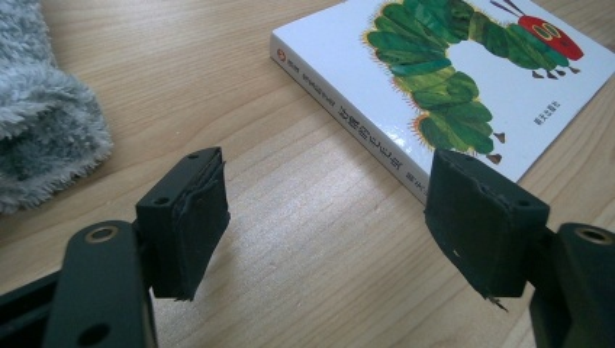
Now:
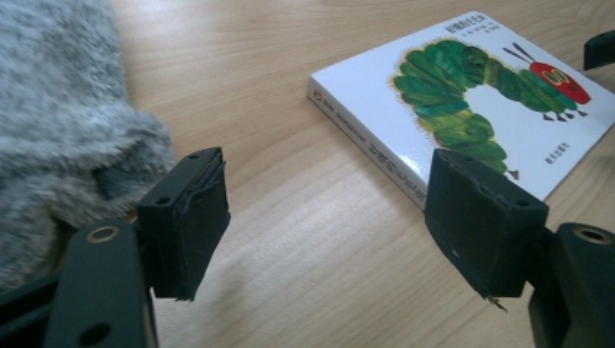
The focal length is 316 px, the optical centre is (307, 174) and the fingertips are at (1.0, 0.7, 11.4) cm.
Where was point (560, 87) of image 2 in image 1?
[551, 42]
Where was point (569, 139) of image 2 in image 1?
[560, 98]
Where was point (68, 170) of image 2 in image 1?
out of view
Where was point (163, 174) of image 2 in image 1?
[94, 149]
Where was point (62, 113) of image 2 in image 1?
out of view
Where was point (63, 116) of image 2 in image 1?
out of view
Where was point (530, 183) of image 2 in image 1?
[517, 146]
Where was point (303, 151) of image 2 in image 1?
[265, 118]
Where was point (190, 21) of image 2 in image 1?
out of view
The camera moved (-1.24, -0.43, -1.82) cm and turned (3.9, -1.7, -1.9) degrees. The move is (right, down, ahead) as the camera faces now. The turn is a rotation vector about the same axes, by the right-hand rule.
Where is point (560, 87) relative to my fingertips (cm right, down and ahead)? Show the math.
In image 1: (551, 42)
Lens distortion: small
Corrected for the turn = (551, 42) rotated by (-3.9, 1.7, 1.9) degrees = (564, 72)
Shift in y = 72 − 87 = -15 px
Pixels from centre = 72 − 174 = -102 px
Depth = (focal length × move down − pixels from centre × move ahead) ÷ shift = (316 × (-0.43) − (-102) × (-1.82)) ÷ (-15) = (-135.88 − 185.64) ÷ (-15) = -321.52 ÷ (-15) = 21.4 cm
Right of the camera ≈ 17.3 cm
Down from the camera ≈ -6.0 cm
From the fingertips = (right, down, depth) − fingertips = (17.3, -6.0, 21.4) − (1.0, 0.7, 11.4) = (16.3, -6.7, 10.0) cm
Would the fingertips close on that exact spot? no
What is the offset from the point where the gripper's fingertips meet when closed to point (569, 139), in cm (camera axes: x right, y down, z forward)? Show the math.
In image 1: (560, 98)
Lens distortion: small
Corrected for the turn = (560, 98) rotated by (-3.9, 1.7, 1.9) degrees = (574, 127)
Shift in y = 127 − 139 = -12 px
Pixels from centre = 127 − 174 = -47 px
Depth = (focal length × move down − pixels from centre × move ahead) ÷ shift = (316 × (-0.43) − (-47) × (-1.82)) ÷ (-12) = (-135.88 − 85.54) ÷ (-12) = -221.42 ÷ (-12) = 18.5 cm
Right of the camera ≈ 15.5 cm
Down from the camera ≈ -2.0 cm
From the fingertips = (right, down, depth) − fingertips = (15.5, -2.0, 18.5) − (1.0, 0.7, 11.4) = (14.5, -2.7, 7.1) cm
Would the fingertips close on that exact spot? no
